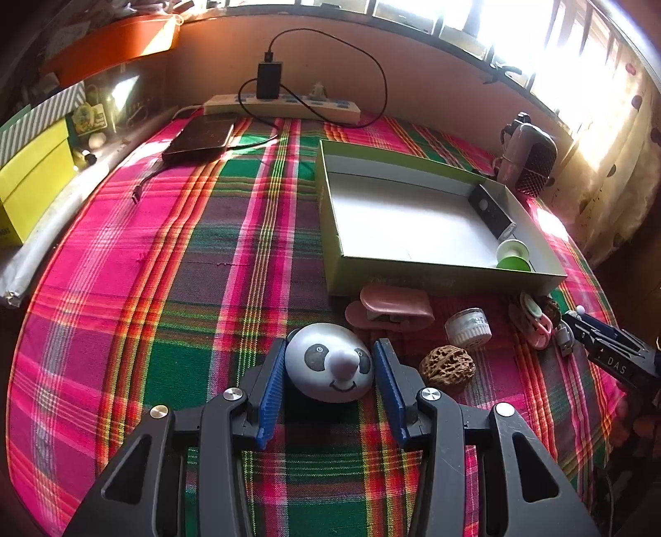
### Along the viewing direction, how far away is the phone near (203, 140)?
A) 22.9 centimetres
B) 147.2 centimetres
C) 42.6 centimetres
D) 79.2 centimetres
A) 22.9 centimetres

### What size is the pink clip near (384, 306) along its longest edge?
A) 3.2 centimetres
B) 7.0 centimetres
C) 2.2 centimetres
D) 4.7 centimetres
D) 4.7 centimetres

### Which of the plaid cloth near (157, 300) and the power strip near (338, 110) is the camera farther from?
A) the power strip
B) the plaid cloth
A) the power strip

### Between the pink clip near (384, 306) and the green box near (398, 219), which is further from where the shot was taken?
A) the green box
B) the pink clip
A) the green box

